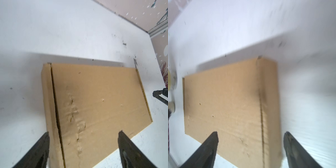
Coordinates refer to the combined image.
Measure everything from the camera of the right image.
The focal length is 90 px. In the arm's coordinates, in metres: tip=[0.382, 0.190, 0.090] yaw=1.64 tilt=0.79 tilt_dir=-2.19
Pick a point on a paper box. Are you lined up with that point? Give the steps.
Paper box: pixel (230, 101)
Going straight down, the gripper lands at: (267, 124)
Gap right in the image ≈ -0.065 m
Gap up in the image ≈ 0.021 m
Image right, in the arm's axes = (cos(yaw), sin(yaw)) = (cos(1.64), sin(1.64)) = (-0.069, 0.998)
Image up, in the arm's axes = (-sin(yaw), cos(yaw)) = (-0.998, -0.069)
Move = gap right × image right + gap up × image up = -0.065 × (-0.069, 0.998) + 0.021 × (-0.998, -0.069) = (-0.016, -0.066) m
New position = tip + move = (0.382, 0.190) + (-0.016, -0.066) = (0.366, 0.124) m
Length of the move = √((-0.016)² + (-0.066)²) = 0.068 m
Lined up (within 0.02 m)? 0.068 ≥ 0.02, so no
